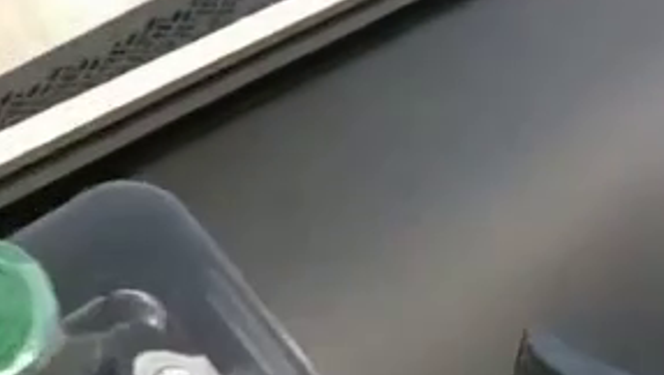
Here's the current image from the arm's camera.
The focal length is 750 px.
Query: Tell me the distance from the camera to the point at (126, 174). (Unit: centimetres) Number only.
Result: 35.3
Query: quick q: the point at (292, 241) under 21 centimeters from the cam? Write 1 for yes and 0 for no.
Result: 0
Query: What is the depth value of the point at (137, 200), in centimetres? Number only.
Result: 25.9
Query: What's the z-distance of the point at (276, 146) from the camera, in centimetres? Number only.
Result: 37.7
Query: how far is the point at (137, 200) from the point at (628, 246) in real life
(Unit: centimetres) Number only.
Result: 25.5
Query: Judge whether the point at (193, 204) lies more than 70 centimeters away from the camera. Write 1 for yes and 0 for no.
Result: 0
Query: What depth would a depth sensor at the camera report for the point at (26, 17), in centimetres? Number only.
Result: 140.8
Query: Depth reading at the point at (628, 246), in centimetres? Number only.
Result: 39.3
